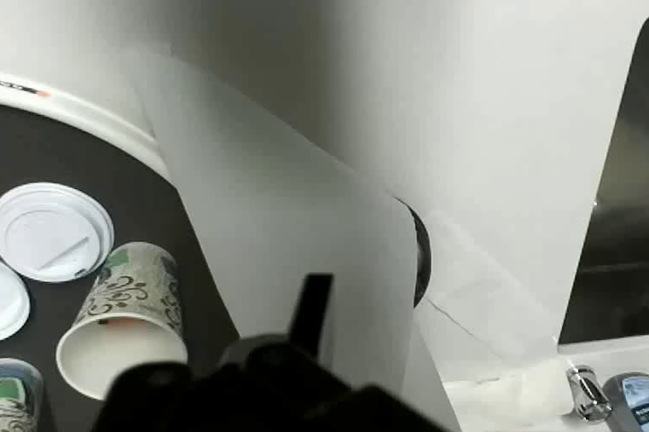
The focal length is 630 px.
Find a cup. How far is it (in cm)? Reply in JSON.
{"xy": [123, 334], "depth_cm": 47.4}
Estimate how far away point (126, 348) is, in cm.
47.8
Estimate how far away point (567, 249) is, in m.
0.671
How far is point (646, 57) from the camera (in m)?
0.741
